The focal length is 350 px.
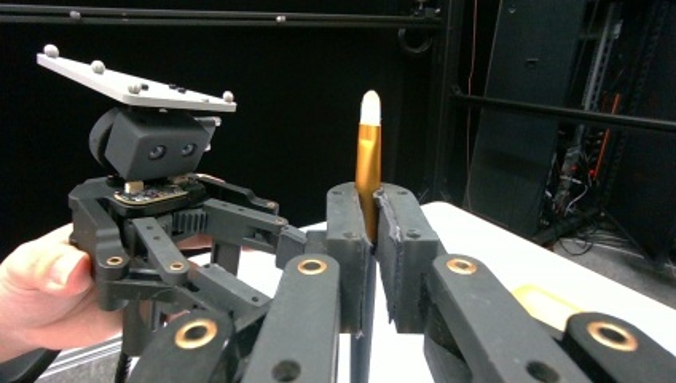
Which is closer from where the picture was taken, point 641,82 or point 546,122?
point 546,122

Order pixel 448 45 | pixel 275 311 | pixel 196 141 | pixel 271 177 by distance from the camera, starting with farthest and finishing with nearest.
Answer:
pixel 448 45 → pixel 271 177 → pixel 196 141 → pixel 275 311

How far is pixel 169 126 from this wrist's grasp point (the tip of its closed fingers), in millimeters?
124

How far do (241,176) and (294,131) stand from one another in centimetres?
25.6

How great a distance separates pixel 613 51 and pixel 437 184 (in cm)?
111.6

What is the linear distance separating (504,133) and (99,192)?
162.9 cm

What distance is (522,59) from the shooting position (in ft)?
4.717

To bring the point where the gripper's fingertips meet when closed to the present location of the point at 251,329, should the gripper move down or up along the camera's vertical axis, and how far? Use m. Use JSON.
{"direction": "down", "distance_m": 0.020}

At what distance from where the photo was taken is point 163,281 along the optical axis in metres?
0.135

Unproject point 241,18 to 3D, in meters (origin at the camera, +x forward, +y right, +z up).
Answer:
(1.043, -0.290, 0.521)

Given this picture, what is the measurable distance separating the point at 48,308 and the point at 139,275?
0.293 feet

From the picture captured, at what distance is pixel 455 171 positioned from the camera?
5.489 feet

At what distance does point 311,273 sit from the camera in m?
0.068

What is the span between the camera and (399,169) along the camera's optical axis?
5.498ft

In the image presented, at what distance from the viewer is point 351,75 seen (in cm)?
137.6

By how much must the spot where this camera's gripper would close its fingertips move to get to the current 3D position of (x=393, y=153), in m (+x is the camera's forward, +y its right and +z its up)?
(1.507, 0.251, 0.177)

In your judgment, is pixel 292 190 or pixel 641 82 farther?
pixel 641 82

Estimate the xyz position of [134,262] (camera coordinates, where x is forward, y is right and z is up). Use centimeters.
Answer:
(15.1, -8.9, -3.1)

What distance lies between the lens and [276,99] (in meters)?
1.227

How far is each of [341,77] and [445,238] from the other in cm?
95.3

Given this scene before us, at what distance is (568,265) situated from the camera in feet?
1.705

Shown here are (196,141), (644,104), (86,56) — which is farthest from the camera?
(644,104)

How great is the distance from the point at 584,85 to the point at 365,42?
1.201 m

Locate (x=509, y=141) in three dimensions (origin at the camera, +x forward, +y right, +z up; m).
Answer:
(1.534, 0.764, 0.220)

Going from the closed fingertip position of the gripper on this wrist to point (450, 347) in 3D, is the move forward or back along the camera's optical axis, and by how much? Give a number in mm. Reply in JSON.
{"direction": "back", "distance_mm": 43}

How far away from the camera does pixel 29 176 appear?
0.915 meters

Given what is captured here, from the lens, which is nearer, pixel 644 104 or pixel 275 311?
pixel 275 311
